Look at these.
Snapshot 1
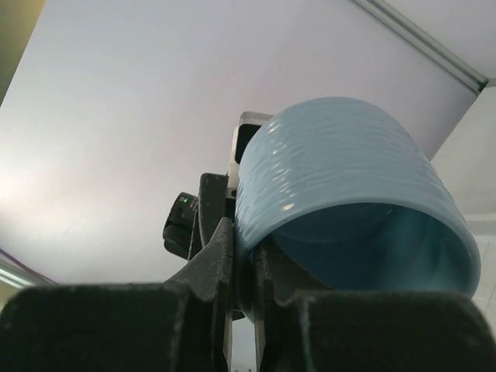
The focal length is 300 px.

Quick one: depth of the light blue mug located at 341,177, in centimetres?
10.2

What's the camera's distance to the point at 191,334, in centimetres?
4.5

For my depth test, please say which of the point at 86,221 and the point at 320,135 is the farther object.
point at 86,221

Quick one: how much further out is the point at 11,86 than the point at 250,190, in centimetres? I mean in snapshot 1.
56.8

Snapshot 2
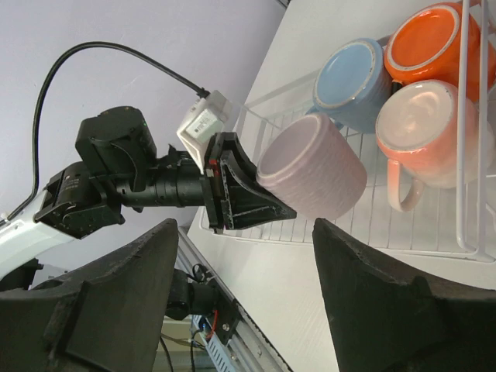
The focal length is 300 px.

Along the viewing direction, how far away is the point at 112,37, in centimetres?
68.5

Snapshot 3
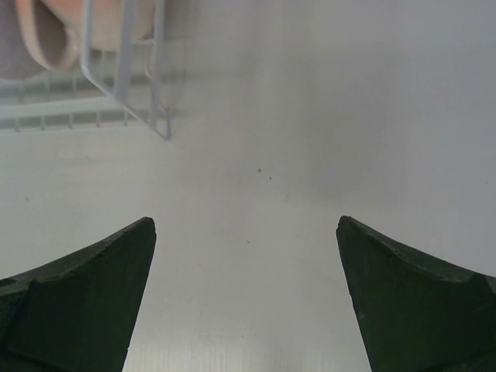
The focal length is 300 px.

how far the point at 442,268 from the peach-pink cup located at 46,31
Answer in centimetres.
29.9

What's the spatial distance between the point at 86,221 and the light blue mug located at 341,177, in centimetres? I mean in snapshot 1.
81.8

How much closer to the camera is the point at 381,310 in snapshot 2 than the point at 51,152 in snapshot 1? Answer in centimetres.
65.7

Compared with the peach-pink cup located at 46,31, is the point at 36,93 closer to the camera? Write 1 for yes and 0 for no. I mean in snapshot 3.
0

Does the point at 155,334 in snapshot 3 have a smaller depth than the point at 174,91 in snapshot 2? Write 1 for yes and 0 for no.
1

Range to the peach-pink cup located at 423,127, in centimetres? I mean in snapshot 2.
27.1

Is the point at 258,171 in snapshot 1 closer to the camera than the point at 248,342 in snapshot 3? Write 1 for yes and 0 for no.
1

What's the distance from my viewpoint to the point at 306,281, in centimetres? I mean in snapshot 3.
27.2

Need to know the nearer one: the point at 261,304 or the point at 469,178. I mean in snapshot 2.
point at 469,178

